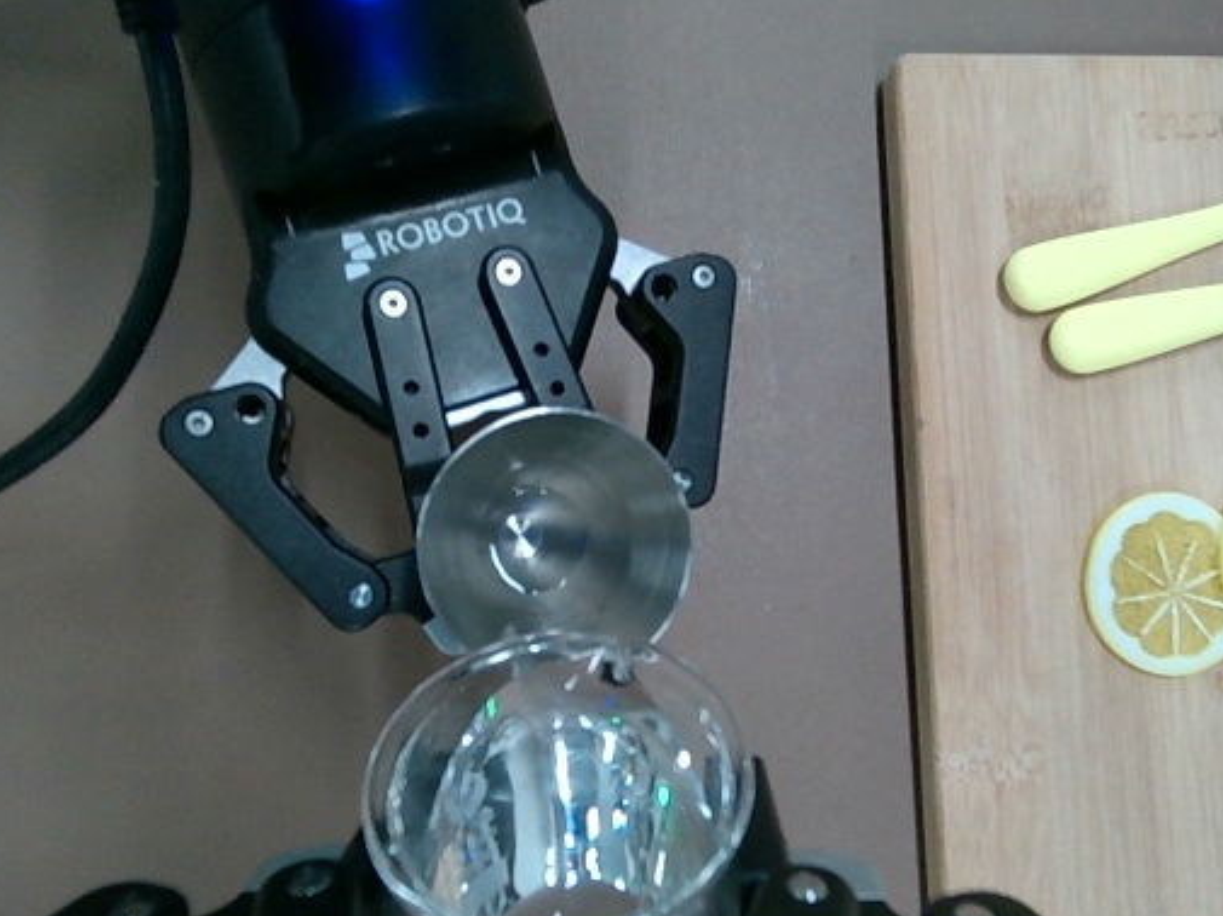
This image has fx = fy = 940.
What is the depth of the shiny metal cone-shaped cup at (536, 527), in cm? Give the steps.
Physical size ≈ 4.4 cm
Endpoints: (418, 534), (689, 520)
Size in the image = sqrt((689 - 418)^2 + (534 - 520)^2) = 271 px
Depth = focal length * physical size / size in the image = 940 * 4.4 / 271 = 15.3 cm
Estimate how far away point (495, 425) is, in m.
0.148
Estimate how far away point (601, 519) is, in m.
0.161
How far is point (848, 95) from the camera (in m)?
0.329
